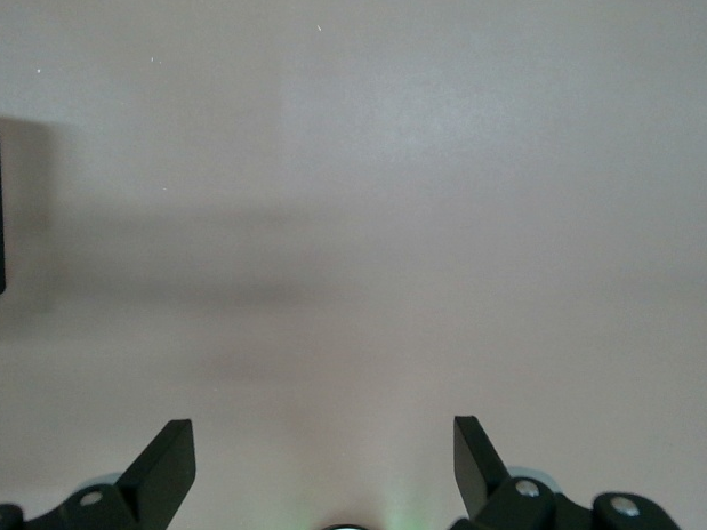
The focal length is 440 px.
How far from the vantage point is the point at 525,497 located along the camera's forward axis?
10.0cm

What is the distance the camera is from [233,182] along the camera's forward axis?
574 mm

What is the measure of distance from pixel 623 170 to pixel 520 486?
0.595 metres

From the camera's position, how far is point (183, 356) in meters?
0.632

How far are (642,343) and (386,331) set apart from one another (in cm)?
37.4

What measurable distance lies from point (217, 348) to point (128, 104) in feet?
1.123

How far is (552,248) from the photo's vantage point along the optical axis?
0.601 meters

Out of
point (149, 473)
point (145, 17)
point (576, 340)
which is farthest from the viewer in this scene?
point (576, 340)

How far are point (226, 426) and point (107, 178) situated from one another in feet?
1.271

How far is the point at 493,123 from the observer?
0.561 metres

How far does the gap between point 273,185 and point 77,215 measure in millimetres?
265

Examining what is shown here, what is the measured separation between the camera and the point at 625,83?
55.1 cm

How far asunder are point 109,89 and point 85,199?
144mm

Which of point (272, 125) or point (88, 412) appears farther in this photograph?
point (88, 412)

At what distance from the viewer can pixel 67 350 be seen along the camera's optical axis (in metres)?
0.628

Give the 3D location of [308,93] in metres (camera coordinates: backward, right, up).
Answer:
(-0.548, -0.055, 0.214)

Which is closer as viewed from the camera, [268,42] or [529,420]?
[268,42]

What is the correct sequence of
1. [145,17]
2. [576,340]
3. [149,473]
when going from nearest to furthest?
[149,473]
[145,17]
[576,340]

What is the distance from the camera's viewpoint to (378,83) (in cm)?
54.7

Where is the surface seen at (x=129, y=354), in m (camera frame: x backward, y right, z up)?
(-0.631, -0.321, -0.129)

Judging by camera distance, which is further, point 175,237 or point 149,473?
point 175,237

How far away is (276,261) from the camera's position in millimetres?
600

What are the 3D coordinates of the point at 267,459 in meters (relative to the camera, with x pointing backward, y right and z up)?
(-0.675, -0.131, -0.299)
